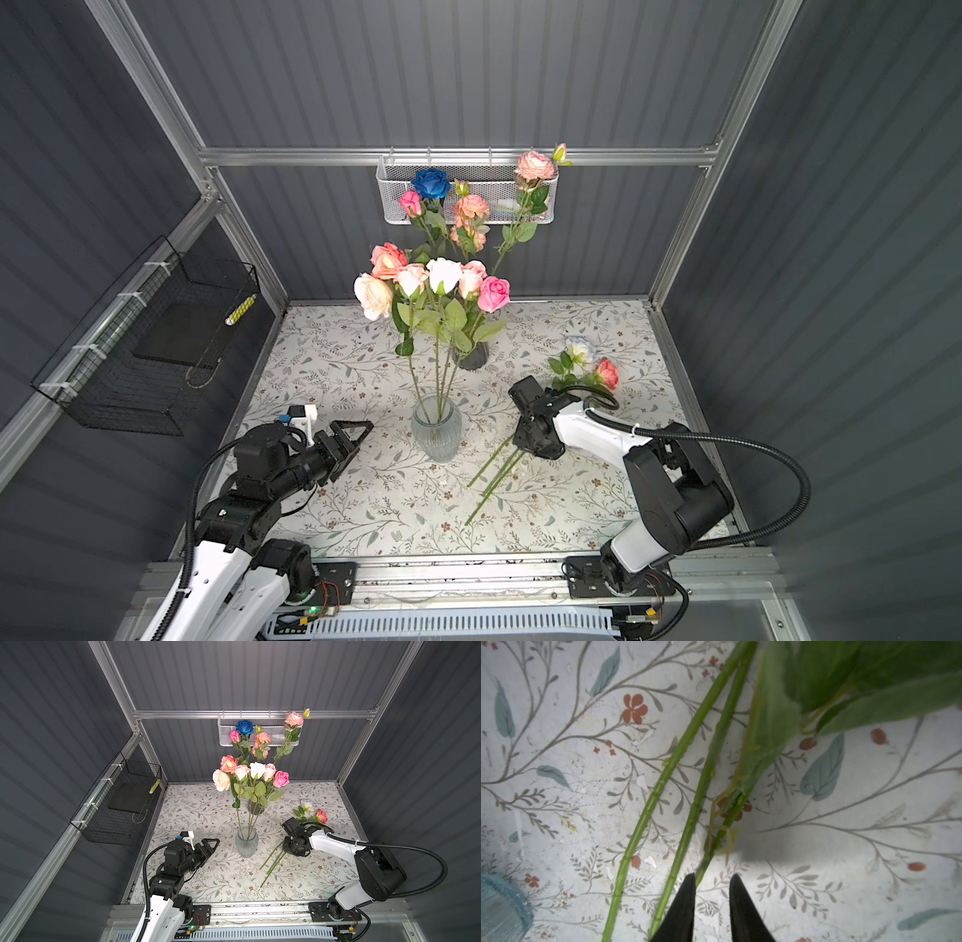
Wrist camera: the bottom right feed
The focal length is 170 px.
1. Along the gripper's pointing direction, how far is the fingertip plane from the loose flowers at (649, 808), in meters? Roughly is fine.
0.03 meters.
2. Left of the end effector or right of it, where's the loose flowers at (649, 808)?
Left.
